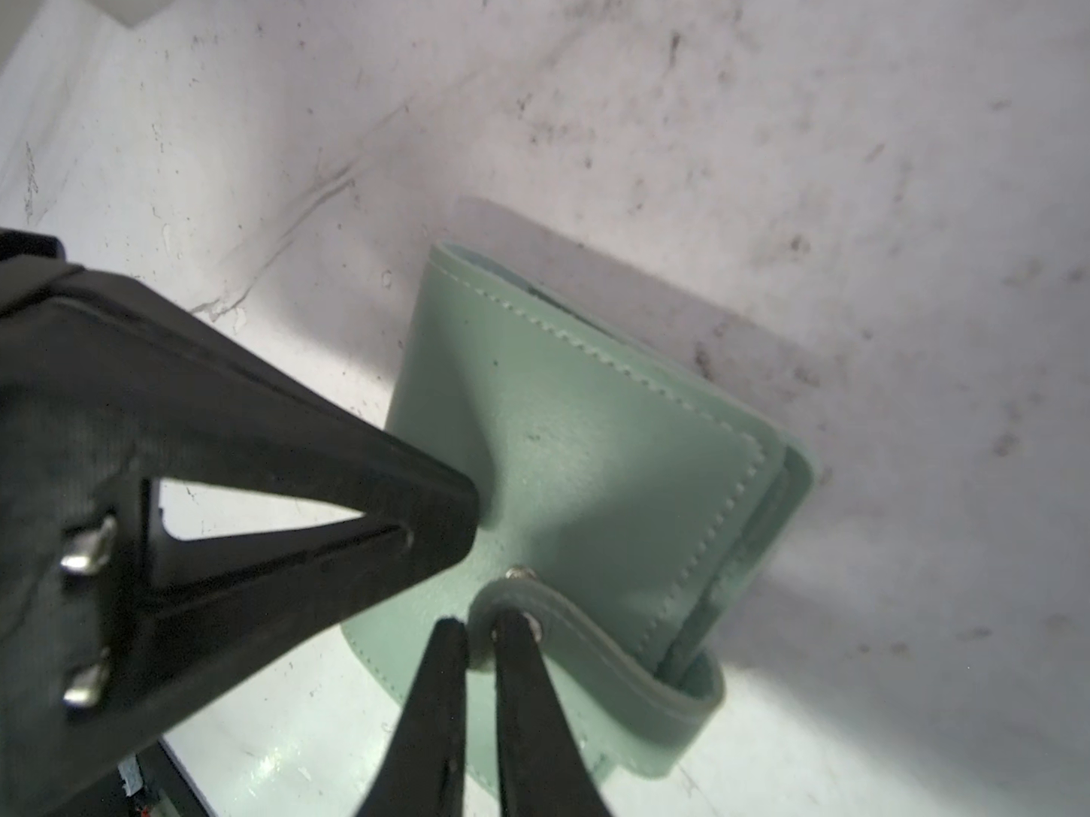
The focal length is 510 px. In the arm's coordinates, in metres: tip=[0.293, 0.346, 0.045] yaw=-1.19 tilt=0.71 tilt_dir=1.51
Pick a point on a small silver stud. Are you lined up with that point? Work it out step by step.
Small silver stud: pixel (514, 574)
Going straight down, the gripper lands at: (548, 574)
Offset right in the picture ≈ -0.001 m
Offset up in the picture ≈ 0.007 m
Picture right, in the arm's axes = (cos(yaw), sin(yaw)) = (cos(-1.19), sin(-1.19)) = (0.372, -0.928)
Picture up, in the arm's axes = (-sin(yaw), cos(yaw)) = (0.928, 0.372)
Move = offset right × picture right + offset up × picture up = -0.001 × (0.372, -0.928) + 0.007 × (0.928, 0.372) = (0.006, 0.004) m
New position = tip + move = (0.293, 0.346) + (0.006, 0.004) = (0.299, 0.350) m
Distance to move = √(0.006² + 0.004²) = 0.007 m
Lined up (within 0.02 m)? 0.007 < 0.02, so yes
